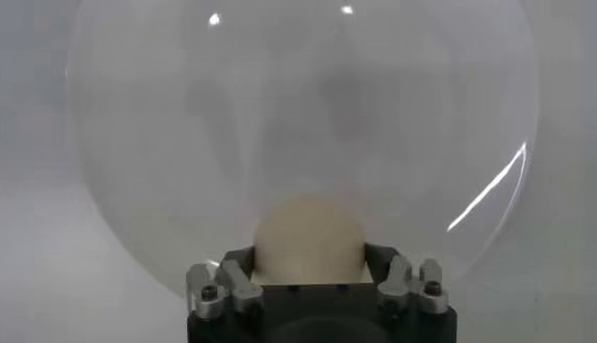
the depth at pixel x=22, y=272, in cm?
The camera is 24.6 centimetres from pixel x=22, y=272.
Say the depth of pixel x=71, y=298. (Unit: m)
It's 0.248 metres away.
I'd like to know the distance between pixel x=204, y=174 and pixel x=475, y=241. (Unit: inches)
Best guess: 8.1 inches.
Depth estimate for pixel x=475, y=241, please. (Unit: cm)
Depth: 25.1 centimetres.
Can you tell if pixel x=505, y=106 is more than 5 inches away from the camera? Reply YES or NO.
YES
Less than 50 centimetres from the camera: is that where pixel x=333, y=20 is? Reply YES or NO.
YES
